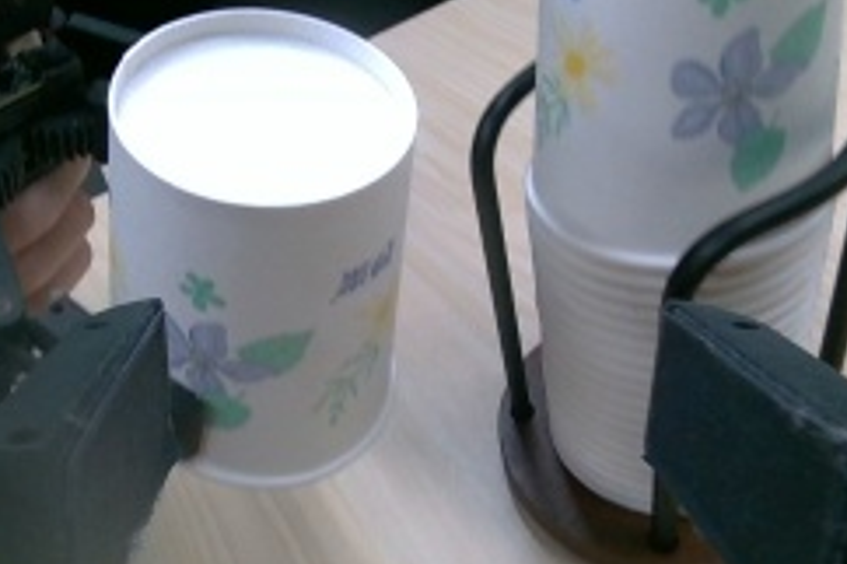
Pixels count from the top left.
Question: Whats the length of the cup at pixel (267,250)
In inches, please. Tell me briefly.
Answer: A ruler laid along the cup at pixel (267,250) would read about 4 inches.

Question: 5 inches of clearance, enough for the cup at pixel (267,250)? Return a boolean.
Answer: true

Question: Where along the depth axis is the cup at pixel (267,250), counting from the camera? In inches, please. Tell me briefly.
Answer: The cup at pixel (267,250) lies at roughly 5 inches from the camera.

